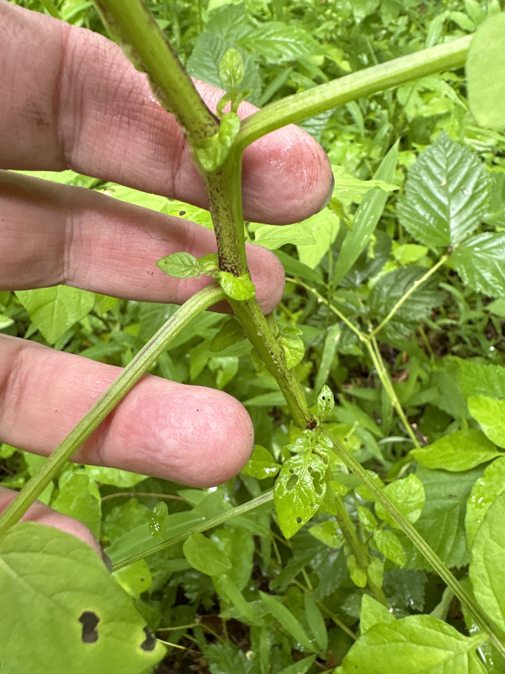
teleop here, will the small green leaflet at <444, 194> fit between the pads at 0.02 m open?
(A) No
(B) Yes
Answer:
(A) No
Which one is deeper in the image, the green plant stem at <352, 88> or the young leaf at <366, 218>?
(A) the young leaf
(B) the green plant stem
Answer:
(A) the young leaf
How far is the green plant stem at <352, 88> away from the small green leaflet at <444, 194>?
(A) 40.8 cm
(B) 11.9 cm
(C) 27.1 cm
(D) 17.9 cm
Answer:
(B) 11.9 cm
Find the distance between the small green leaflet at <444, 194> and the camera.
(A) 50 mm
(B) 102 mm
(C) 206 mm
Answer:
(C) 206 mm
